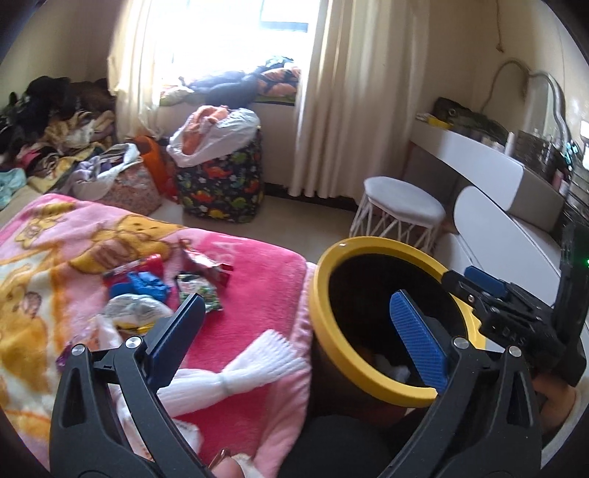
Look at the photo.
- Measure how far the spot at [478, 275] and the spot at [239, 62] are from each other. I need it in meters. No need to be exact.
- Close to 1.8 m.
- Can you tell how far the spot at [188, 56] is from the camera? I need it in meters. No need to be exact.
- Roughly 1.3 m.
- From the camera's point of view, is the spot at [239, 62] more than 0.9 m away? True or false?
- true
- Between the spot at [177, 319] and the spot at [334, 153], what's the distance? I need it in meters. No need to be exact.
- Around 1.3 m, point to point.
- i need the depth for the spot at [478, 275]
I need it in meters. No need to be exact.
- 0.2 m, roughly.
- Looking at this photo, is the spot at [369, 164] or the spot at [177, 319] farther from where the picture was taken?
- The farther one is the spot at [369, 164].
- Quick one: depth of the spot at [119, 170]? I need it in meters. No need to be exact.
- Somewhere near 1.0 m.
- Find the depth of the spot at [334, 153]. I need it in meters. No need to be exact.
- Depth: 1.2 m.
